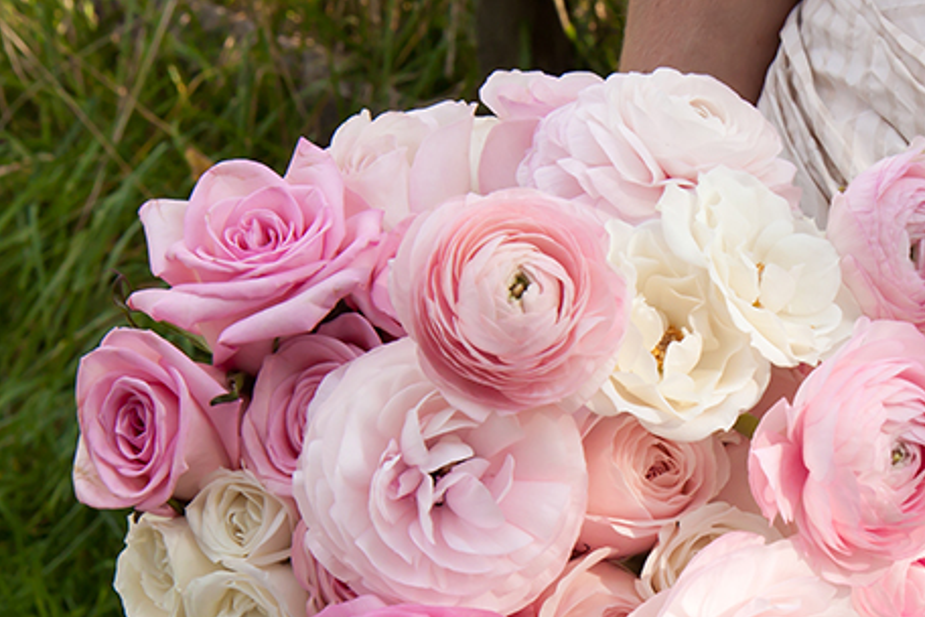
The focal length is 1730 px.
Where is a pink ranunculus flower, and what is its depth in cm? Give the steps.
Pixel: (437, 488)
Edges: (305, 437), (573, 542)
Span in the image = √((573 - 305)² + (542 - 437)²) = 288 px
Physical span ≈ 7.7 cm
Distance from the camera = focal length × physical span / span in the image = 1730 × 7.7 / 288 = 46.3 cm
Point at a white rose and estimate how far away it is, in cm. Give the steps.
Pixel: (650, 141)
Edges: (526, 155), (775, 128)
Span in the image = √((775 - 526)² + (155 - 128)²) = 250 px
Physical span ≈ 7.5 cm
Distance from the camera = focal length × physical span / span in the image = 1730 × 7.5 / 250 = 51.9 cm
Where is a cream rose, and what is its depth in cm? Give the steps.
Pixel: (676, 344)
Edges: (637, 226), (706, 435)
Span in the image = √((706 - 637)² + (435 - 226)²) = 220 px
Physical span ≈ 6.1 cm
Distance from the camera = focal length × physical span / span in the image = 1730 × 6.1 / 220 = 48.0 cm
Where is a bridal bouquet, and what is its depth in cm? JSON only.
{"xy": [568, 494], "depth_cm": 46.6}
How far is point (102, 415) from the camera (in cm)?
50.7
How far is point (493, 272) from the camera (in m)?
0.44
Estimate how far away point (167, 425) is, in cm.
49.9
